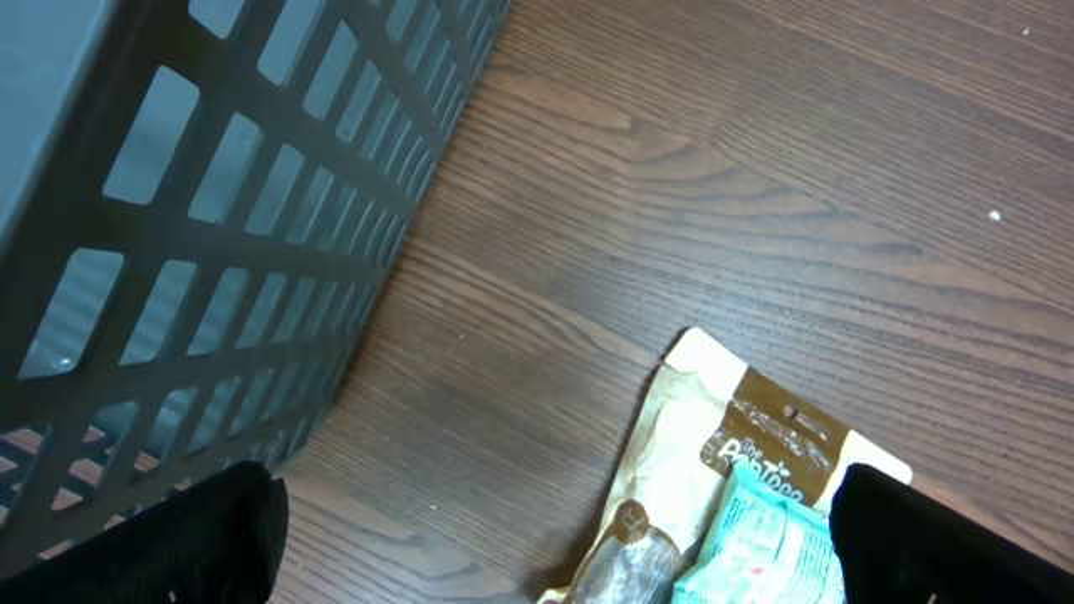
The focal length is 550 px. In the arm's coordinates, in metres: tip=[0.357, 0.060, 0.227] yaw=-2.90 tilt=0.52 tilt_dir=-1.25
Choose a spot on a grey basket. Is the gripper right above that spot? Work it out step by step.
Grey basket: pixel (158, 376)
Spot straight below the gripper: (556, 382)
Error right in the image ≈ -0.104 m
Error up in the image ≈ 0.015 m
Image right, in the arm's axes = (cos(yaw), sin(yaw)) = (cos(-2.90), sin(-2.90)) = (-0.971, -0.239)
Image up, in the arm's axes = (-sin(yaw), cos(yaw)) = (0.239, -0.971)
Move = error right × image right + error up × image up = -0.104 × (-0.971, -0.239) + 0.015 × (0.239, -0.971) = (0.105, 0.010) m
Goal = tip + move = (0.357, 0.060) + (0.105, 0.010) = (0.462, 0.070) m
Length of the move = √(0.105² + 0.010²) = 0.105 m
Lined up (within 0.02 m)? 0.105 ≥ 0.02, so no
